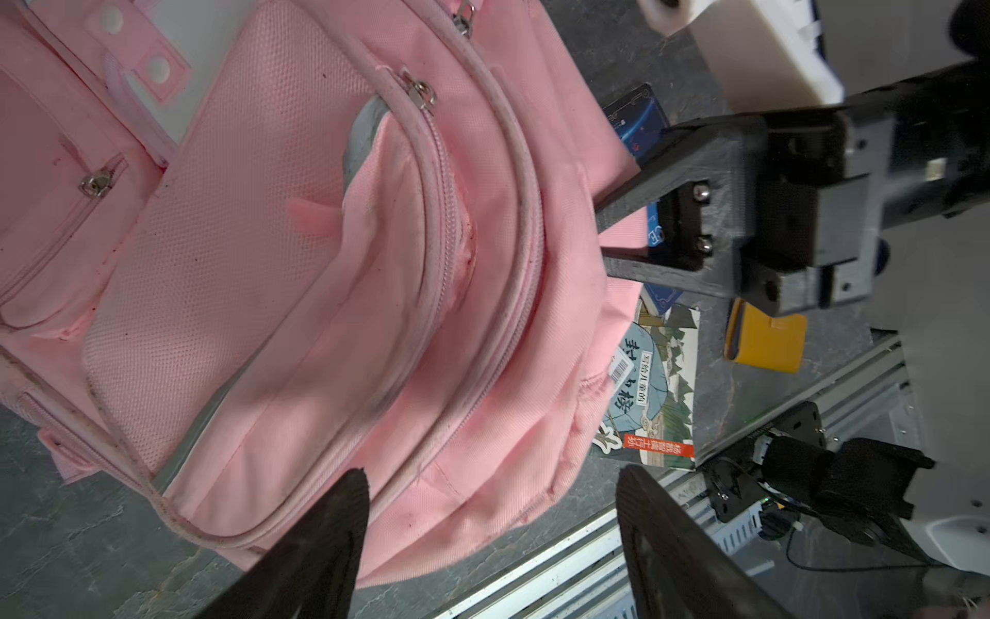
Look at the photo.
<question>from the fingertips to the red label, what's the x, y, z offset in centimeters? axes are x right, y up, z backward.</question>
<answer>(15.5, -10.0, -28.6)</answer>
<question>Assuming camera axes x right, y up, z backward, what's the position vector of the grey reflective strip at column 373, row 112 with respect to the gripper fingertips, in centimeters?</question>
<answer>(-4.2, 11.1, -2.7)</answer>
